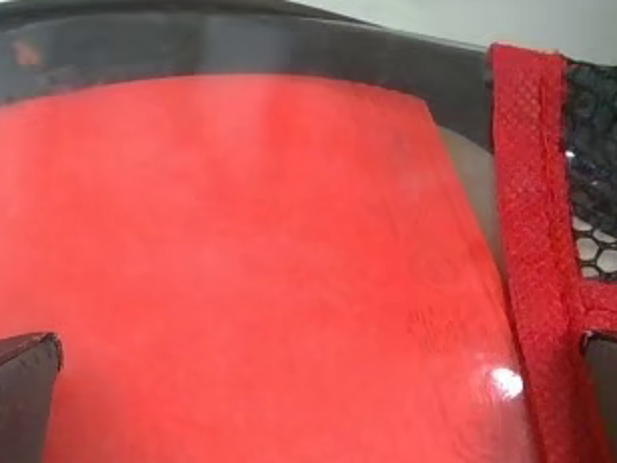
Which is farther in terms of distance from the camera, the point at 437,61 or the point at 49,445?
the point at 437,61

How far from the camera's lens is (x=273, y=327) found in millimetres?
112

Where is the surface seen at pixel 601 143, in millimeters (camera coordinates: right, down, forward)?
(45, -13, 127)

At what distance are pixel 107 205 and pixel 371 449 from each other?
0.198ft

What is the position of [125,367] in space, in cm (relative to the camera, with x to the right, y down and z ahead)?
(-2.6, 2.0, 11.2)

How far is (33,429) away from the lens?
0.090m

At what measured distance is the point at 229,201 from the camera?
12.8 cm

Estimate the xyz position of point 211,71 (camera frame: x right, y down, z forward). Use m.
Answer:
(-0.018, -0.029, 0.147)

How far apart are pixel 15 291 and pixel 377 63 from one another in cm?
7.6

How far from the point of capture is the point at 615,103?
128 mm

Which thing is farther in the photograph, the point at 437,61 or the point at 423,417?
the point at 437,61

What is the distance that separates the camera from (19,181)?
136mm

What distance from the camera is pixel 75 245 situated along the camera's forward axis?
0.126m

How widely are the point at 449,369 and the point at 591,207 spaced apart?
0.117 feet

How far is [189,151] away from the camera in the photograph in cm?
13.5

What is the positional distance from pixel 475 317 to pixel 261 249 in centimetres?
3.3

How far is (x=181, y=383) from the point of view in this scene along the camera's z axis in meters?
0.110

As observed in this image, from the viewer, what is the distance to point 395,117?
5.41 inches

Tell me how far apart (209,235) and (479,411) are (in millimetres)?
48
